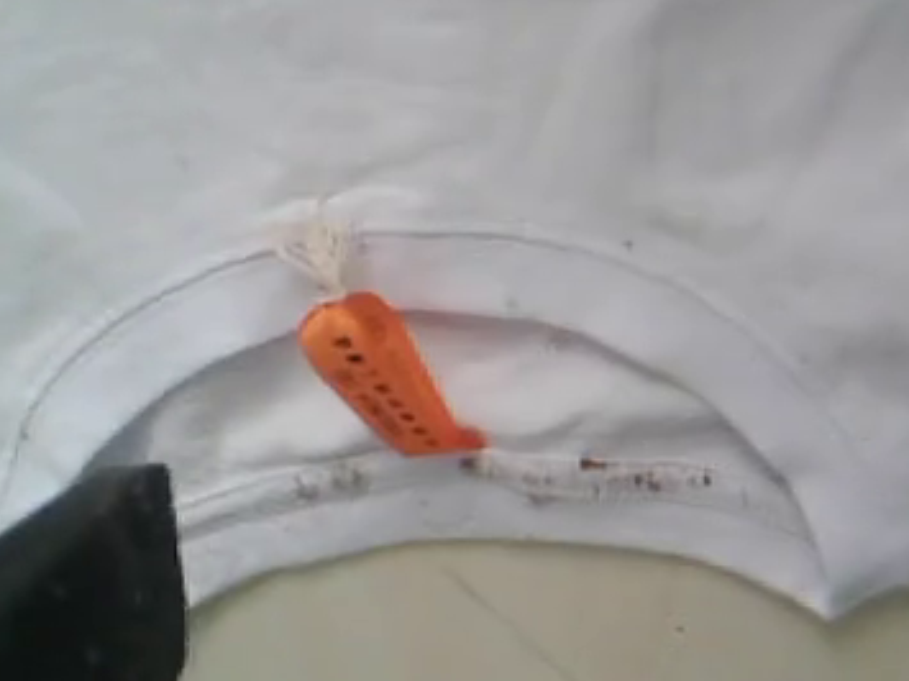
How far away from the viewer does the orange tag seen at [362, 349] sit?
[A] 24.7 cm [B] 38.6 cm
A
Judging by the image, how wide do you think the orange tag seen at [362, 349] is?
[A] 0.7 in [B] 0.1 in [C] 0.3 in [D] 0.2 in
A
